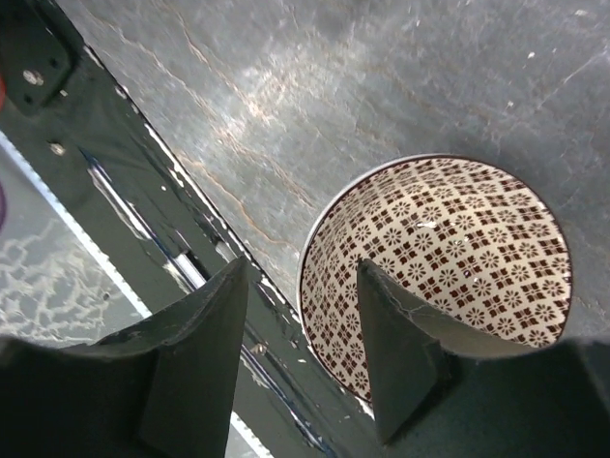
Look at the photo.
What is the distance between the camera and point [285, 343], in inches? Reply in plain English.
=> Roughly 12.1 inches.
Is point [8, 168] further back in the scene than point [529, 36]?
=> Yes.
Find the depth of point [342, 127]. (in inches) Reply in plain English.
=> I'd say 9.5 inches.
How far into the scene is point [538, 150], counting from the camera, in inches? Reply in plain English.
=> Maybe 8.5 inches.
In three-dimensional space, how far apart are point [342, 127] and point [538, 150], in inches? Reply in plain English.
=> The distance is about 4.5 inches.
